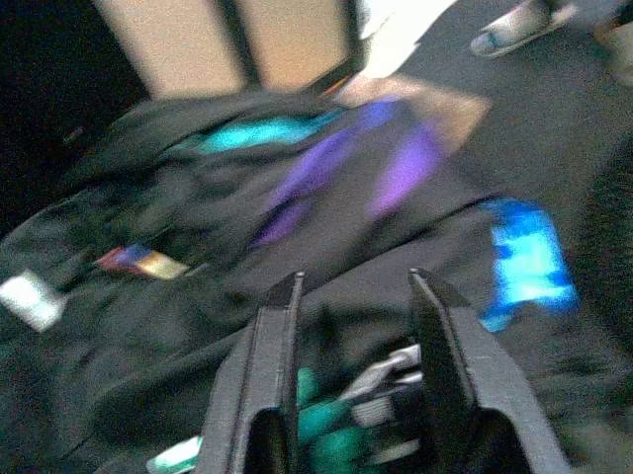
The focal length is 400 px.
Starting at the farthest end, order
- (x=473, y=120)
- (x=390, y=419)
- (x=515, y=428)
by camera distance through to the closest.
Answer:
(x=473, y=120) > (x=390, y=419) > (x=515, y=428)

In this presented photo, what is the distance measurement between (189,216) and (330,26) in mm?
864

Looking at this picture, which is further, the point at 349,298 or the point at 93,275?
the point at 93,275

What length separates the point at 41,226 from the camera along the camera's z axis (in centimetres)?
22.8

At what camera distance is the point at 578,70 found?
0.916 meters

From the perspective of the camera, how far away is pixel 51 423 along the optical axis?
200 millimetres

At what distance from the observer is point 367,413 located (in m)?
0.126

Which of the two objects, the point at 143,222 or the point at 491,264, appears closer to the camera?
the point at 491,264

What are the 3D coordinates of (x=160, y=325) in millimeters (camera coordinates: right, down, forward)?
(-82, 48, 203)

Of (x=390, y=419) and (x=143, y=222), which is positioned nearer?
(x=390, y=419)

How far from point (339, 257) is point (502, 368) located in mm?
86

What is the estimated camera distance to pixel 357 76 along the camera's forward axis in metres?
1.009

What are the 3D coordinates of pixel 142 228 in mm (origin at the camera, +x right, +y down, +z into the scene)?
(-100, -2, 224)

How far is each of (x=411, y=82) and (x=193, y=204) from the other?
91.4 centimetres

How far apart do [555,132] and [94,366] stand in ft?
3.073

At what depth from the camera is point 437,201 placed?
153 millimetres

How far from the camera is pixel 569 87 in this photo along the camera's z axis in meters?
0.897

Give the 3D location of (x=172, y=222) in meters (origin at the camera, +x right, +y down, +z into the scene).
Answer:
(-0.080, -0.005, 0.216)

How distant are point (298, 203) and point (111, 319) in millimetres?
136

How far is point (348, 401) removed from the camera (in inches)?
5.11

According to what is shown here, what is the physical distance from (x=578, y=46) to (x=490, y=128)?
335 millimetres

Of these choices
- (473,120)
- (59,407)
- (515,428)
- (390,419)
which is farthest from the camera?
(473,120)

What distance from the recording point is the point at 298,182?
6.50 inches
